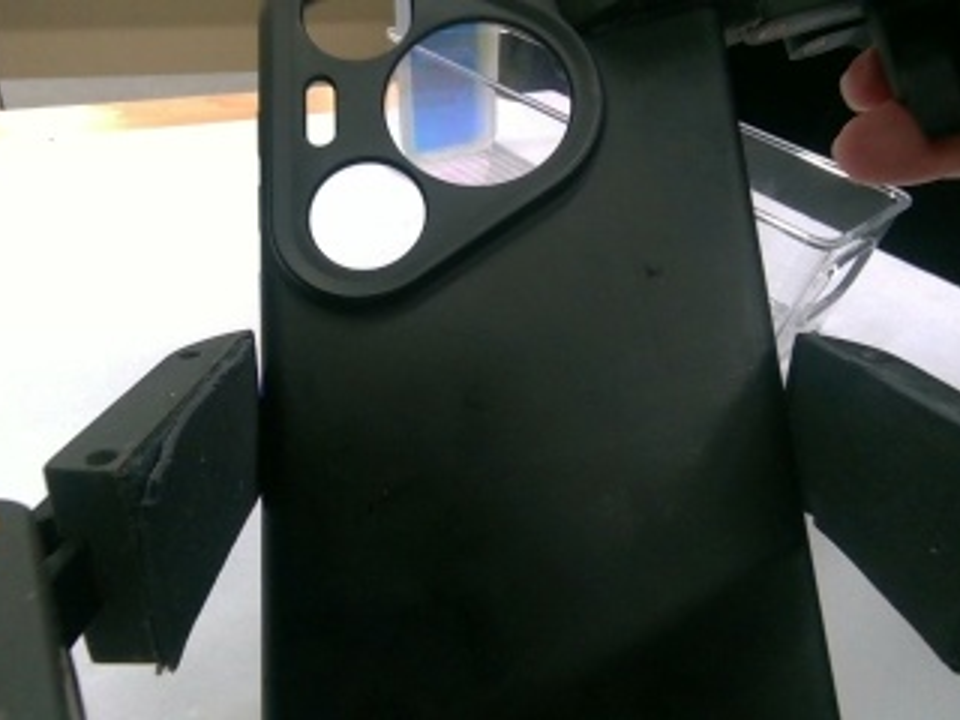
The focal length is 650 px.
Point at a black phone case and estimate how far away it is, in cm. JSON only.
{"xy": [538, 559], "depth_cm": 8.9}
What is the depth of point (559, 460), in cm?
9.1
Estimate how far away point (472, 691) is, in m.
0.086
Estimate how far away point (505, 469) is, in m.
0.091
